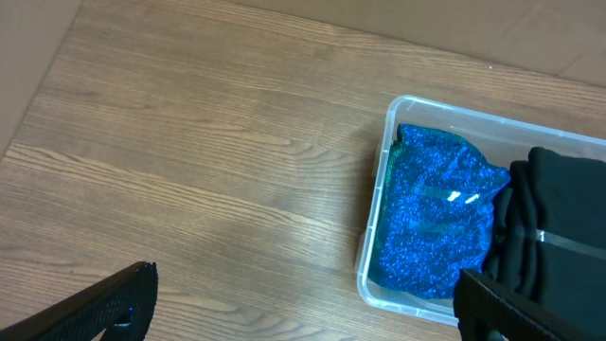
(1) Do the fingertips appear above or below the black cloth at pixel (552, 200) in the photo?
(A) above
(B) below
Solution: B
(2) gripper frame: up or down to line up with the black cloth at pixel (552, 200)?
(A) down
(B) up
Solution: A
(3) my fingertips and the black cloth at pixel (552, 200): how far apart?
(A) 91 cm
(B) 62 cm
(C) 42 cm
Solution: C
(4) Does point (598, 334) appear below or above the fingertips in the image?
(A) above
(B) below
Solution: B
